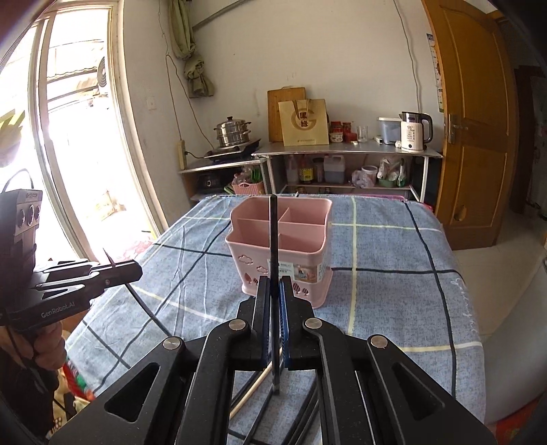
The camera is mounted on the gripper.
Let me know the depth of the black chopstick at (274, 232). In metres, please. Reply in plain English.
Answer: I'd estimate 0.119 m.
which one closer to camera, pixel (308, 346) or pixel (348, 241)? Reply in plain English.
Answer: Pixel (308, 346) is closer.
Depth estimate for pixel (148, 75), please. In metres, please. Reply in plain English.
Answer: It's 1.018 m away.
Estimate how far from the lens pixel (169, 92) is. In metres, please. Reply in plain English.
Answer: Maybe 1.237 m.
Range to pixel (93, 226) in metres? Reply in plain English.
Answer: It's roughly 2.835 m from the lens.
